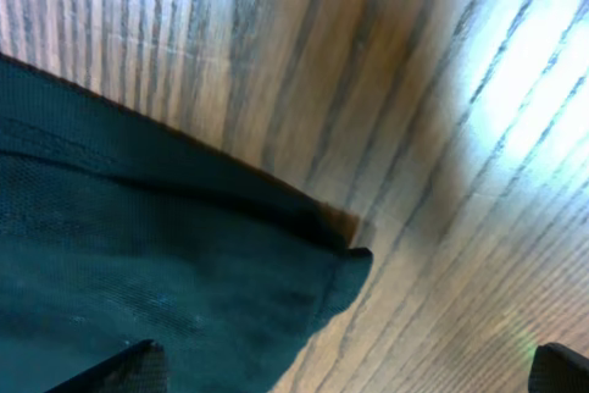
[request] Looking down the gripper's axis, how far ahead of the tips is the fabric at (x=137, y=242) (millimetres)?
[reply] 29 millimetres.
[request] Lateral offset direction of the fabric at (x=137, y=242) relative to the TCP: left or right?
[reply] Left.
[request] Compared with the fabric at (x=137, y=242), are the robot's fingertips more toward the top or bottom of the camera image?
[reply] Bottom.
